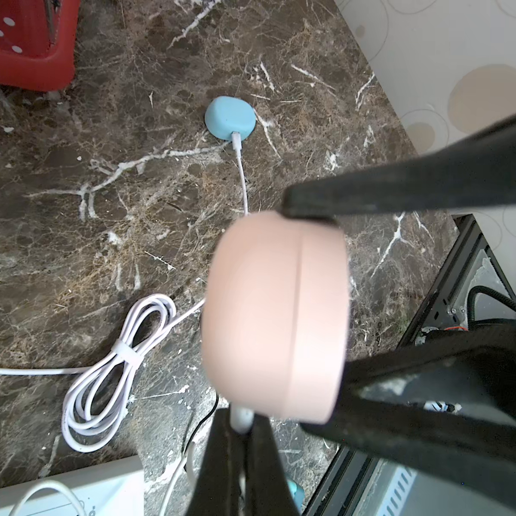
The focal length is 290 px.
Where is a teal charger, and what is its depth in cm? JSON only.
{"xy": [229, 113], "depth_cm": 32.5}
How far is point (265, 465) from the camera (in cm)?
6.8
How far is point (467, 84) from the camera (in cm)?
49.6
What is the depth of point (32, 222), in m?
0.248
